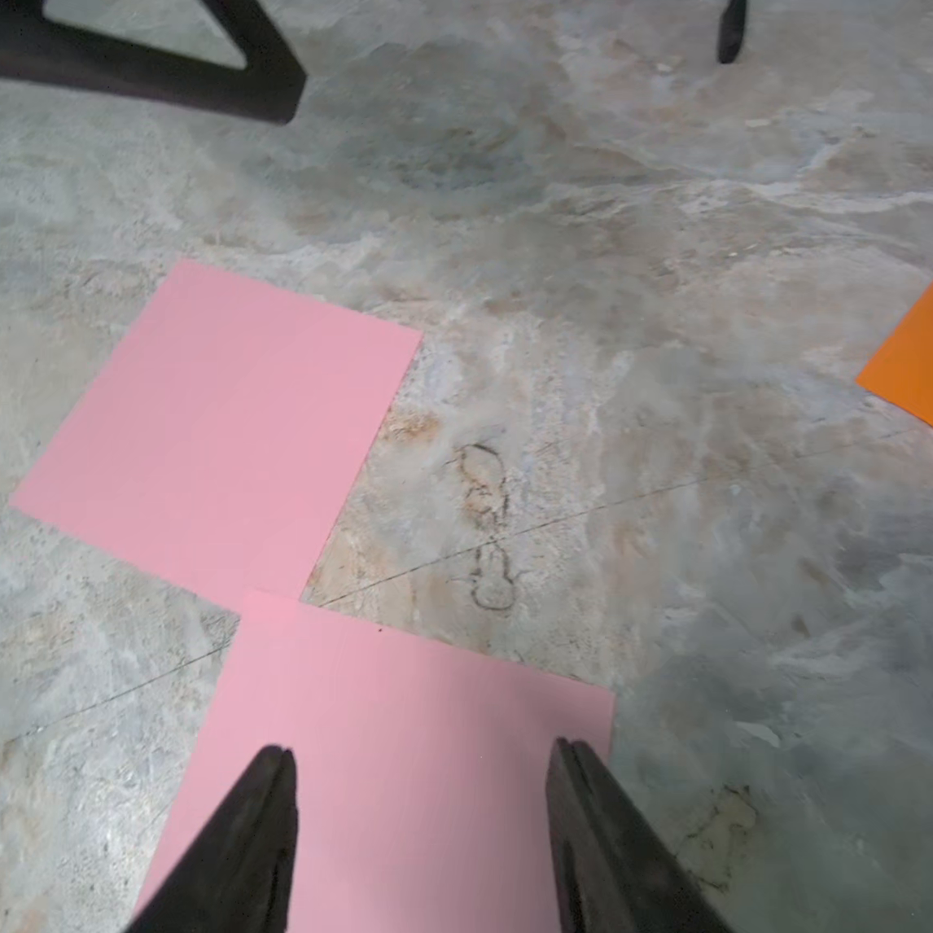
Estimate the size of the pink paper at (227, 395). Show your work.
Actual span ≈ 12.1 cm
Edges: (145, 570), (277, 289)
Apparent span = √((277 − 145)² + (570 − 289)²) = 310 px
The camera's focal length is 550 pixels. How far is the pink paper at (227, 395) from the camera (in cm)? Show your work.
Depth = focal length × actual span / apparent span = 550 × 12.1 / 310 = 21.5 cm
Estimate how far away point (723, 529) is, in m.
0.179
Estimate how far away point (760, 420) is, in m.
0.193
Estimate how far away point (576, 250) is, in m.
0.230
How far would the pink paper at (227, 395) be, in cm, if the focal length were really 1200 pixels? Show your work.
Depth = focal length × actual span / apparent span = 1200 × 12.1 / 310 = 46.8 cm
